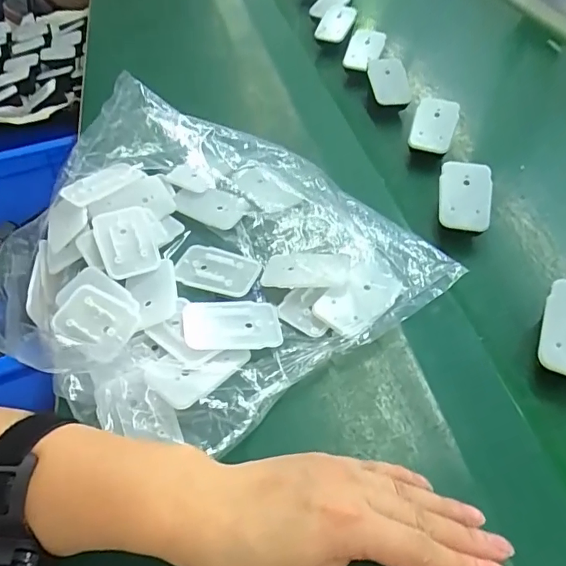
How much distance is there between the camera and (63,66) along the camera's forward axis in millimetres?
901

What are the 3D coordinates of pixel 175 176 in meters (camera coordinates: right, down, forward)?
(-0.101, -0.100, 0.460)

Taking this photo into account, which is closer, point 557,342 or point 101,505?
point 101,505

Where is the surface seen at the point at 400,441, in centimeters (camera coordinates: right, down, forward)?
(7.4, 10.0, 31.0)

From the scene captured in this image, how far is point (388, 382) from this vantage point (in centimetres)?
33.4

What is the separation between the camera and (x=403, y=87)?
22.55 inches

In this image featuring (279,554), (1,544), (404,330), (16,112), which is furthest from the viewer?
(16,112)

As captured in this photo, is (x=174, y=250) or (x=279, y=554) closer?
(x=279, y=554)

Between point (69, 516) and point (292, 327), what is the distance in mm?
187

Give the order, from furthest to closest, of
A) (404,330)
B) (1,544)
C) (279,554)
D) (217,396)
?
(404,330)
(217,396)
(1,544)
(279,554)

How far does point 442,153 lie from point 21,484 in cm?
42.8

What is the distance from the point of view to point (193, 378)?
325mm

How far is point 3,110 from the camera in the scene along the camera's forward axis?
798 millimetres

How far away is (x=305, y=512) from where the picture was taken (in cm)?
22.1

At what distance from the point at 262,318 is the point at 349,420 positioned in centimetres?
9.7

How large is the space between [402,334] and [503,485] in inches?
4.44

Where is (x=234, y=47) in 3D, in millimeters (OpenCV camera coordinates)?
(-76, -368, 768)

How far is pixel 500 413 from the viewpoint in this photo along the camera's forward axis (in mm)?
323

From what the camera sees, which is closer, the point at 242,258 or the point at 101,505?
the point at 101,505

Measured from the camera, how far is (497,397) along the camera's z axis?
0.331 m

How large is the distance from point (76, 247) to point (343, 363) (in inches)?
9.27

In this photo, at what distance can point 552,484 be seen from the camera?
29.5 cm

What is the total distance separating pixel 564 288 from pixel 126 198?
346 mm
